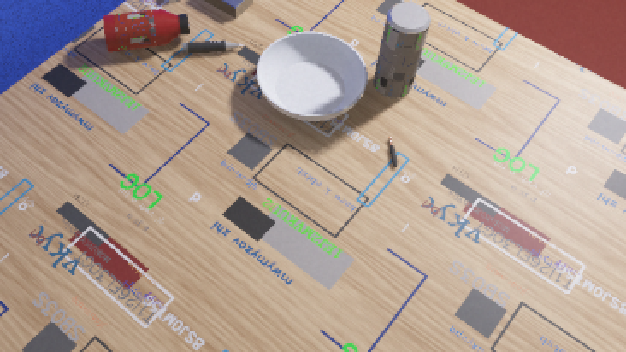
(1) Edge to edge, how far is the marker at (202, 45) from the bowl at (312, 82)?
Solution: 5 cm.
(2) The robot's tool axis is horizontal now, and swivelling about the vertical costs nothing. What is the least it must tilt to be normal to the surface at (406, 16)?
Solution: 90 degrees.
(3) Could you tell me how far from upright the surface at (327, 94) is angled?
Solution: 90 degrees.
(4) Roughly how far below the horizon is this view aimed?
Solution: 58 degrees.
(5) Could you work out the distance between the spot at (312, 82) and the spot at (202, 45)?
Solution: 16 cm.
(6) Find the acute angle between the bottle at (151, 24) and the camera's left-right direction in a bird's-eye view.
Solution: 12 degrees.
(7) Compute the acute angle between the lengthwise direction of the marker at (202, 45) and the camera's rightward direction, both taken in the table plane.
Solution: 6 degrees.
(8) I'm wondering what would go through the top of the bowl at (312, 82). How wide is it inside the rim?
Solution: 14 cm.
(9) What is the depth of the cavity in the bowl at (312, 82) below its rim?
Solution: 3 cm.
